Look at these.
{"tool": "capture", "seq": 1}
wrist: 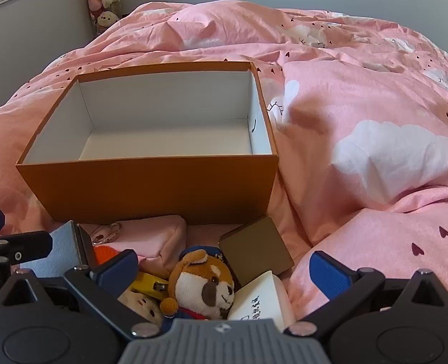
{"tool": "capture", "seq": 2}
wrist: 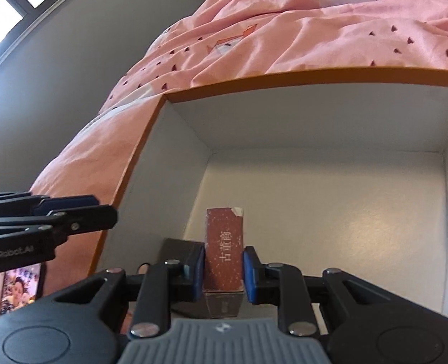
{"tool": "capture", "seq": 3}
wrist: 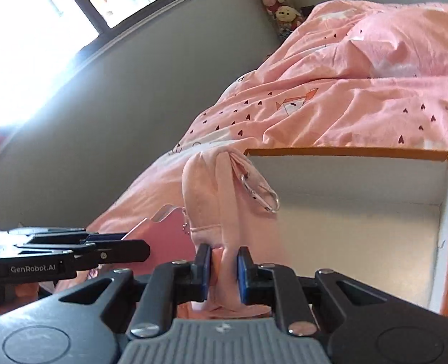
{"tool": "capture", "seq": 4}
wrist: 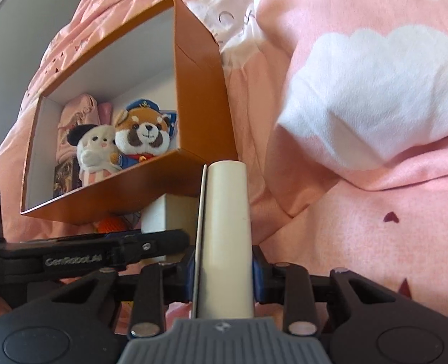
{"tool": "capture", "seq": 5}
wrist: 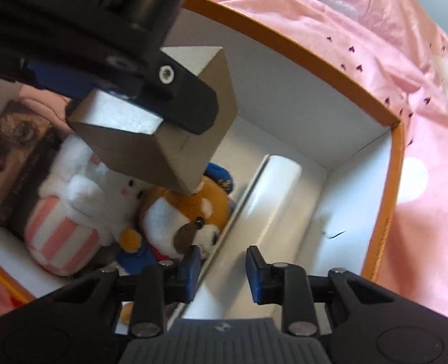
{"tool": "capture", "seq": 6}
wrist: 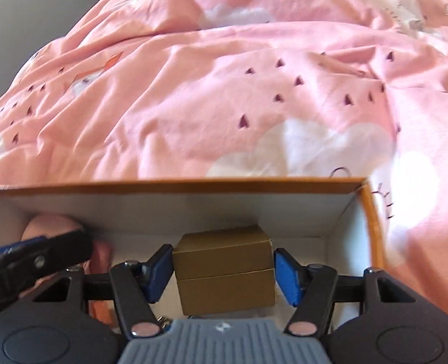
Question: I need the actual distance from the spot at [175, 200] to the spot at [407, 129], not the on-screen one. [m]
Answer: 0.220 m

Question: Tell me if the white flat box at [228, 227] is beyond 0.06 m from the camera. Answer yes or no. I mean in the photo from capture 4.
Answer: yes

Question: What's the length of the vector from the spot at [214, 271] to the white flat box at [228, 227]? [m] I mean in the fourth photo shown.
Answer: 0.023 m

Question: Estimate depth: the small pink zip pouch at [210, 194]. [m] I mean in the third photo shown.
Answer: 0.151 m

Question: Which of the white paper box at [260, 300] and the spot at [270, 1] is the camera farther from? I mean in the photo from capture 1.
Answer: the spot at [270, 1]

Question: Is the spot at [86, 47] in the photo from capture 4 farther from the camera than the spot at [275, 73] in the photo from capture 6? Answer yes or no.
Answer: yes

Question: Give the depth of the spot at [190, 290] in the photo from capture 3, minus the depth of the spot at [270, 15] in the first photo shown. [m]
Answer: -0.640 m

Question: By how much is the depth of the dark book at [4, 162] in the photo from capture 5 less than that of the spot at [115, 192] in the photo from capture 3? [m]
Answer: 1.288 m

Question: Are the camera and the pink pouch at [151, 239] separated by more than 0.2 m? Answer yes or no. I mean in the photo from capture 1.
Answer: yes

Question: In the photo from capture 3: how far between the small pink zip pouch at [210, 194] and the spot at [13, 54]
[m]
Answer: 1.600 m

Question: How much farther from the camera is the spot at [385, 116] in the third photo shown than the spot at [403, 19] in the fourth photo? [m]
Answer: 0.289 m

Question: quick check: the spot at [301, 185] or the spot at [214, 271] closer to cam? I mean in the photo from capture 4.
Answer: the spot at [214, 271]

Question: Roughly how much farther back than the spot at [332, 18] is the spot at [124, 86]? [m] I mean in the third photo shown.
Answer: 0.525 m

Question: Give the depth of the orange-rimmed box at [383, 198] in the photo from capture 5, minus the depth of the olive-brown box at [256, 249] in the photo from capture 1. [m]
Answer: -0.098 m

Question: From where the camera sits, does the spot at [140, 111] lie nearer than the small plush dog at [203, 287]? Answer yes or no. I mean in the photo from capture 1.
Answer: no

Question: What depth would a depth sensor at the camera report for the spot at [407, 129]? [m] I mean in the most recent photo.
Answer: 0.209 m

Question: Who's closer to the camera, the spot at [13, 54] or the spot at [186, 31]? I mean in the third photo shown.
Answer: the spot at [13, 54]

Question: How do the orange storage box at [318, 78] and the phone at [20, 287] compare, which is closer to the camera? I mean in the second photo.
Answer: the orange storage box

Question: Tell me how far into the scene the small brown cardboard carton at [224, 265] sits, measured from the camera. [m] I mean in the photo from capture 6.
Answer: 0.136 m

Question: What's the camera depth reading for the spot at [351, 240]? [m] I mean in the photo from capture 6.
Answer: 0.152 m

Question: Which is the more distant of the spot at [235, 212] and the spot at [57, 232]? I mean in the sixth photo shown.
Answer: the spot at [57, 232]

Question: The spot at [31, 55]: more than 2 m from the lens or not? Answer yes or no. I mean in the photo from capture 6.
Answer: no

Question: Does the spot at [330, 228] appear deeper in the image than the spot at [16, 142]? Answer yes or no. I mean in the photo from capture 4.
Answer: no

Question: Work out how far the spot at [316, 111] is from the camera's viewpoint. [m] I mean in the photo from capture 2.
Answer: 0.234 m

